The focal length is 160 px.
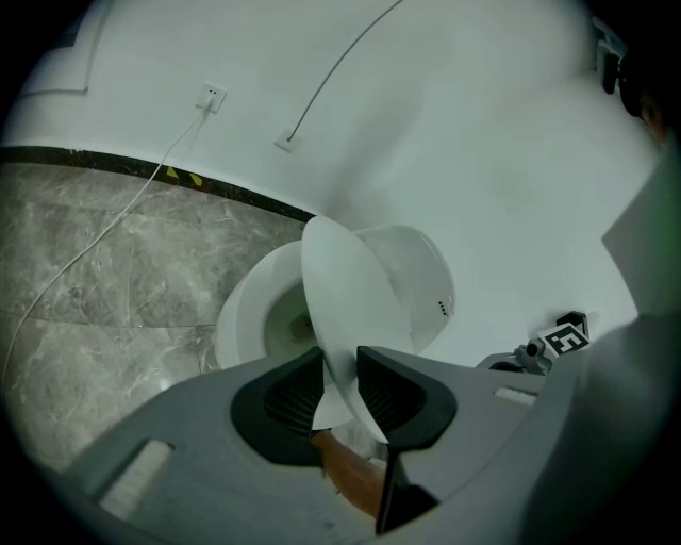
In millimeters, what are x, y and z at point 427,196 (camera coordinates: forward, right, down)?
(760, 451, -401)

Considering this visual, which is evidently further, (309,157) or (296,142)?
(309,157)

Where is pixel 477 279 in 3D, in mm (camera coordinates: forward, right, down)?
(604, 607, 39)

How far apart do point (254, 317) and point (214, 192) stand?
2.586 feet

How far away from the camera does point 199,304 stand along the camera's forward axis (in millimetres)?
440

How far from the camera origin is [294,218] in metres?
1.00

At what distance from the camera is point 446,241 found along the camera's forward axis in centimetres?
70.1

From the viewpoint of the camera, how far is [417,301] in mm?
491

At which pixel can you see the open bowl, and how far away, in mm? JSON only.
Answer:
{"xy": [250, 320], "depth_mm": 186}

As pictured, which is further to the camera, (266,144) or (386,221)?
(386,221)

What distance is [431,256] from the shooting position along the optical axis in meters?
0.48

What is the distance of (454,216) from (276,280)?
83.4cm

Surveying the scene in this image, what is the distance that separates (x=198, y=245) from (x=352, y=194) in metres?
0.89

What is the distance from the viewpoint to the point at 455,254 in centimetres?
67.2

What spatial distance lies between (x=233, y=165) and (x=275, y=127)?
0.25 meters

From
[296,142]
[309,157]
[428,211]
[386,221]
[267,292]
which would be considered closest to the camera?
[267,292]

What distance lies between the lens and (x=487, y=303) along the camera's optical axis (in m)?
0.56

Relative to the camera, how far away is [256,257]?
70.0 cm

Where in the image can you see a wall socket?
(214, 97)
